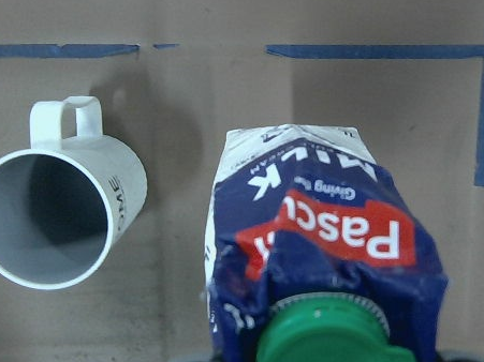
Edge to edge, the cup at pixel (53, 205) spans 7.9 centimetres.
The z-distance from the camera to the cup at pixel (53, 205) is 37.2 centimetres.
